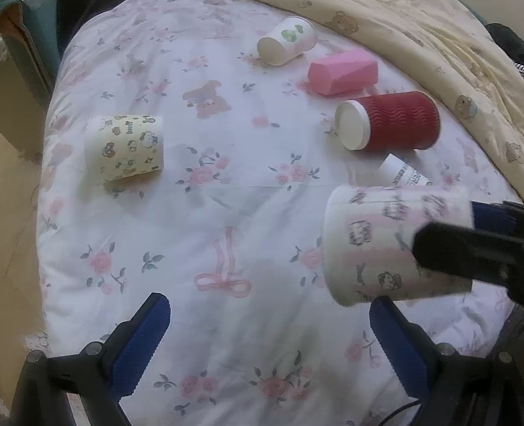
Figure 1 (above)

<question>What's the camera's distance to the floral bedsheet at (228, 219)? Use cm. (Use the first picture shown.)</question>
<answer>22.1 cm</answer>
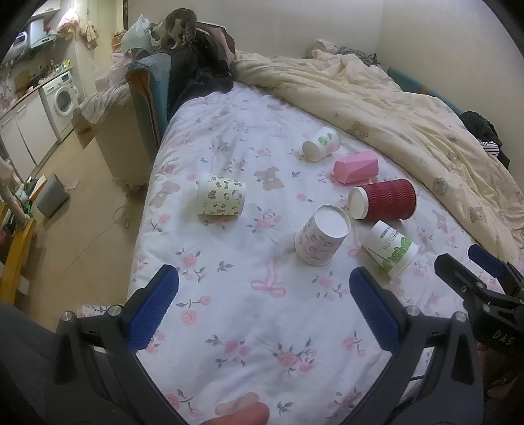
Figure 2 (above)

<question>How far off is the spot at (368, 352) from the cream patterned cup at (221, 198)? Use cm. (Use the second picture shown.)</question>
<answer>29.9 cm</answer>
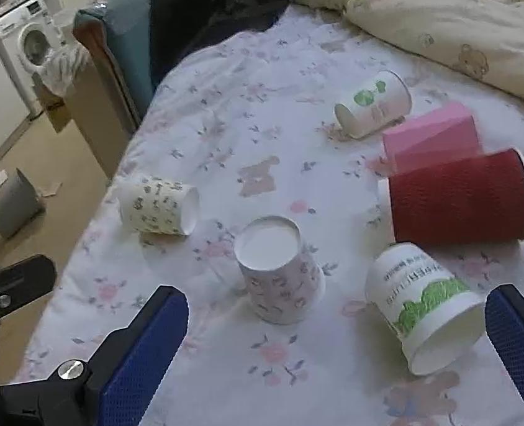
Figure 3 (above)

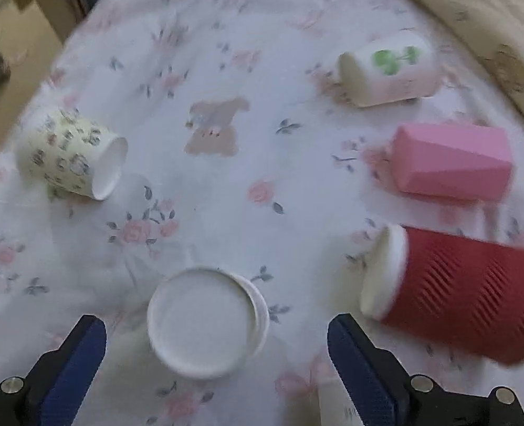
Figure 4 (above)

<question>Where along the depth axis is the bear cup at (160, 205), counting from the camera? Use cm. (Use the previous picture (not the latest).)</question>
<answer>38.3 cm</answer>
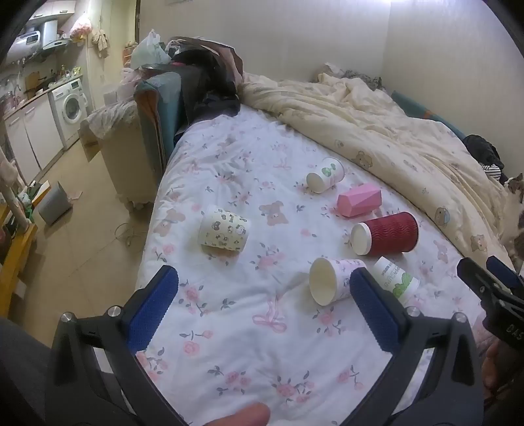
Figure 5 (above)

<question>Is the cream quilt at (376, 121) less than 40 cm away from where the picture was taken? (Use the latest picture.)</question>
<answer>no</answer>
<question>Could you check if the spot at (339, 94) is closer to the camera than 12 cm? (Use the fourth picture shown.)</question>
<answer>no</answer>
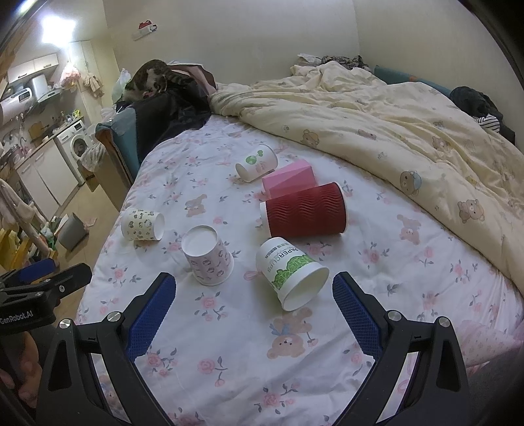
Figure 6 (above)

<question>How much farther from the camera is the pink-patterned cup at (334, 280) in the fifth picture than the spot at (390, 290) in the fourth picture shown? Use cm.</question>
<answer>7.3 cm</answer>
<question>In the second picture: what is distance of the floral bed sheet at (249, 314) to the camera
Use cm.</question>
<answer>22.4 cm</answer>
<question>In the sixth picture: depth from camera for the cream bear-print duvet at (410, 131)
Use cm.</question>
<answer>41.0 cm</answer>
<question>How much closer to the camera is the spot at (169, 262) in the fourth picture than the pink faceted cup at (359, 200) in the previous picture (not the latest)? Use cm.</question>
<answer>17.2 cm</answer>
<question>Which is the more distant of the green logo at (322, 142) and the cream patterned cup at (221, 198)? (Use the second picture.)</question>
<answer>the green logo</answer>
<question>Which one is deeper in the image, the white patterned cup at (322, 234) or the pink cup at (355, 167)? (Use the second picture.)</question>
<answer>the pink cup</answer>
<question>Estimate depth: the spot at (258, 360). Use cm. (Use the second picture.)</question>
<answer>19.0 cm</answer>
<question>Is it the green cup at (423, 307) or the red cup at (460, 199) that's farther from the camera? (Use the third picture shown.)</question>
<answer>the red cup</answer>
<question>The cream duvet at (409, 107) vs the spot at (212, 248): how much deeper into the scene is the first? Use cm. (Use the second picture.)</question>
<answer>38.1 cm</answer>
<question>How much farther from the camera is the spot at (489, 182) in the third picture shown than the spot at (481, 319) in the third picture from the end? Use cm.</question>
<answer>11.4 cm</answer>
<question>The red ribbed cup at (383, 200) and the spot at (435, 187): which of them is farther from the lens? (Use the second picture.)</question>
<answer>the spot at (435, 187)</answer>
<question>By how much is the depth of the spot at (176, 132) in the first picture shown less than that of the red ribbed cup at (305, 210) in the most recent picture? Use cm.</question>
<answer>4.0 cm</answer>
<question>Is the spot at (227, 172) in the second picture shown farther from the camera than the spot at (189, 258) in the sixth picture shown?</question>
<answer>yes</answer>
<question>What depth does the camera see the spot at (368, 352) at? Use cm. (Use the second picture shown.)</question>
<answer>18.8 cm</answer>
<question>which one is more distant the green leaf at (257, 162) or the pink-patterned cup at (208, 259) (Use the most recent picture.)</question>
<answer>the green leaf</answer>
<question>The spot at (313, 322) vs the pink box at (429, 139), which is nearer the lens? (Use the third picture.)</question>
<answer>the spot at (313, 322)</answer>
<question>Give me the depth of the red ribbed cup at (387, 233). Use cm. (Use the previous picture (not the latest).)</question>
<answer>30.6 cm</answer>
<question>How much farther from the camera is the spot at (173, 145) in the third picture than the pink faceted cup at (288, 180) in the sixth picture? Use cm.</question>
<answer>15.7 cm</answer>
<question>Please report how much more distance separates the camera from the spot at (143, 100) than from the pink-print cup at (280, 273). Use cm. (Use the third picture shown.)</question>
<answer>38.3 cm</answer>
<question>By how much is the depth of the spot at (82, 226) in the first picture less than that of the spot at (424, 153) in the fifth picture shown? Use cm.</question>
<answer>39.8 cm</answer>
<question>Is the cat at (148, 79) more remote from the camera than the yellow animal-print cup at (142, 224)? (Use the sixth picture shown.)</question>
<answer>yes</answer>
